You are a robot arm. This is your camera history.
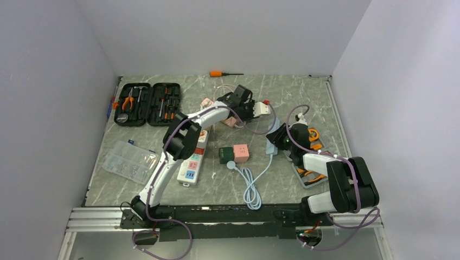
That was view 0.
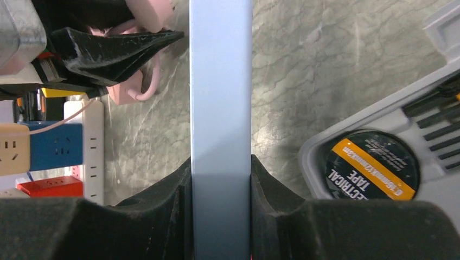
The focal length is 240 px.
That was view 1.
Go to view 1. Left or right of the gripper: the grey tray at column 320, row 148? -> Right.
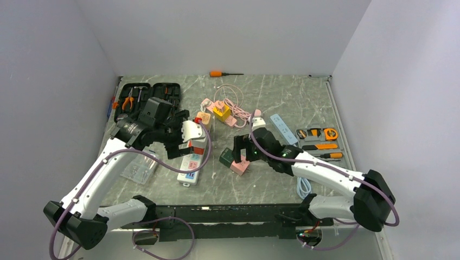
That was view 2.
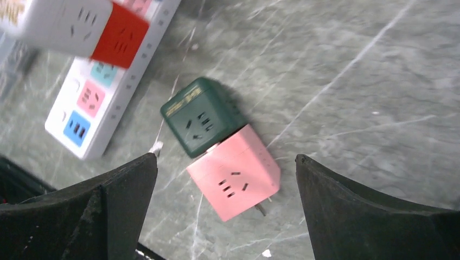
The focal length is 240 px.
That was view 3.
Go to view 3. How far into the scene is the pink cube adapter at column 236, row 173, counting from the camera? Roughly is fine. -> Approx. 8 inches.
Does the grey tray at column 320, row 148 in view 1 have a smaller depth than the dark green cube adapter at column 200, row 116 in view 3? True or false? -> True.
